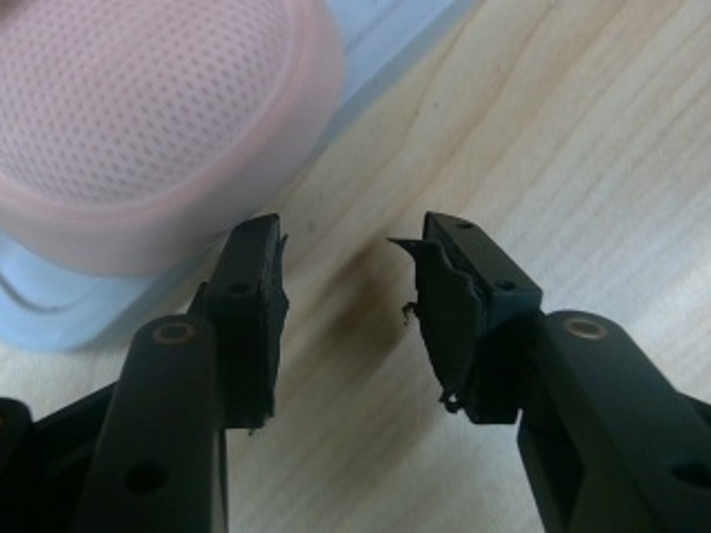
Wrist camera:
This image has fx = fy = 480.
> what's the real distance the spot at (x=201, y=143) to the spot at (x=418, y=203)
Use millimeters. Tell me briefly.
Roughly 59 mm.
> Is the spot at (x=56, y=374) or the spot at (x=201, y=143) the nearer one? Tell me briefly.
The spot at (x=201, y=143).
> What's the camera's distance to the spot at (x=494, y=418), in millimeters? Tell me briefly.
About 86 mm from the camera.
